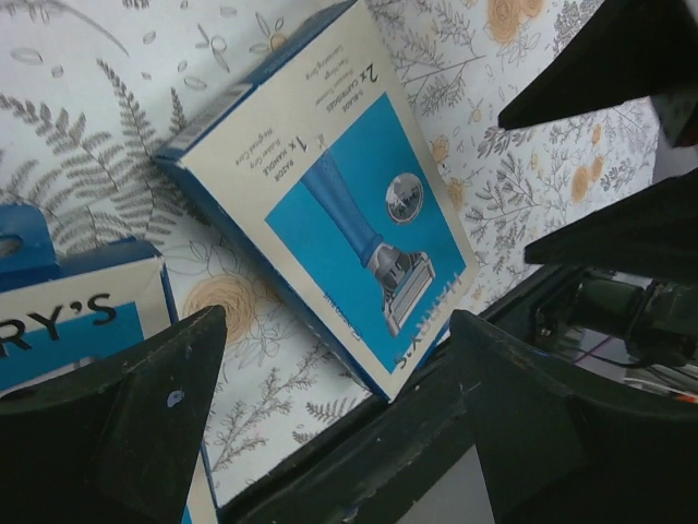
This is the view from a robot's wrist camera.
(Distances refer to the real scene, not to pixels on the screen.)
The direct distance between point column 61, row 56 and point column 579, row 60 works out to 230 mm.
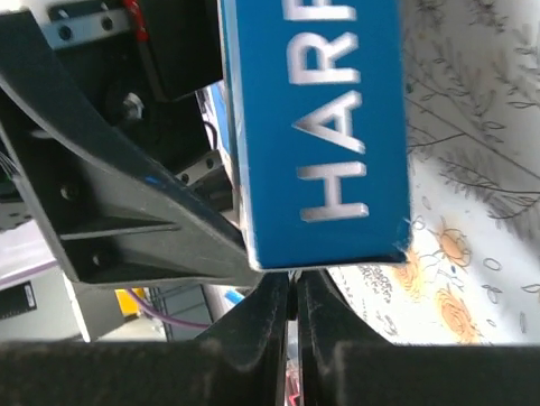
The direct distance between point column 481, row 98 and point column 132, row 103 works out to 150 mm.
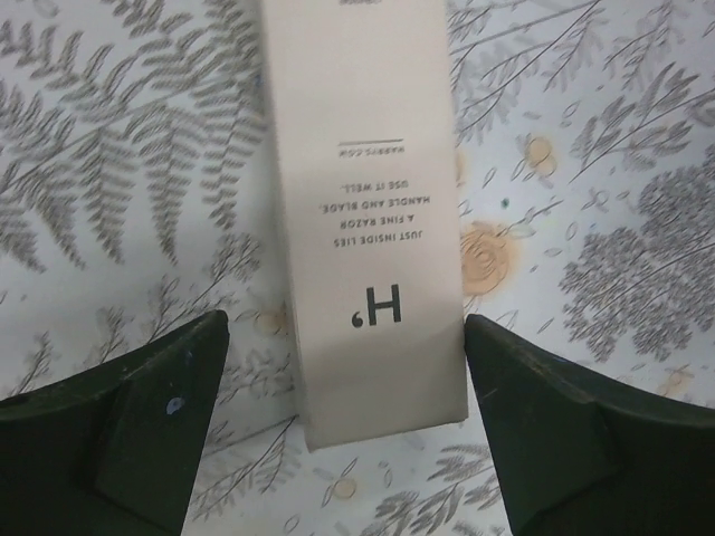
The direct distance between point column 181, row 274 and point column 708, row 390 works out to 249 mm.
